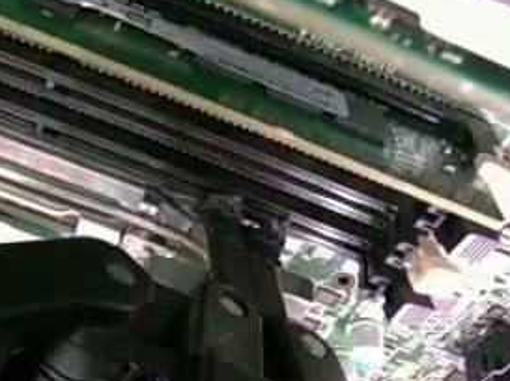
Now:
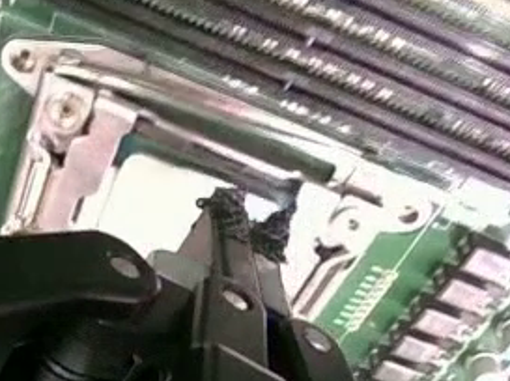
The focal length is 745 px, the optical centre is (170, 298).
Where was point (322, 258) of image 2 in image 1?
hidden
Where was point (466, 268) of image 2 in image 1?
hidden
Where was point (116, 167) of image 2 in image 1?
out of view
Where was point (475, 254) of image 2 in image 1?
hidden
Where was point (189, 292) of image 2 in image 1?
on the gripper
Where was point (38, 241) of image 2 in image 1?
on the gripper
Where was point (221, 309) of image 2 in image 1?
on the gripper
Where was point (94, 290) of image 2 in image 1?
on the gripper
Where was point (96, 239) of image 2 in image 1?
on the gripper
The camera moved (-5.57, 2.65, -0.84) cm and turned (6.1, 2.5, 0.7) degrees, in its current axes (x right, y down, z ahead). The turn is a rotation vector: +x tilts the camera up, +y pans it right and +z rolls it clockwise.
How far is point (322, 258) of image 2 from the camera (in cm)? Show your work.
Same point in image 1: hidden, so can't triangulate
Depth by eye: about 18.0 cm
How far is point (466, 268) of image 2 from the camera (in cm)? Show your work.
Same point in image 1: hidden, so can't triangulate
Depth by eye: about 17.5 cm
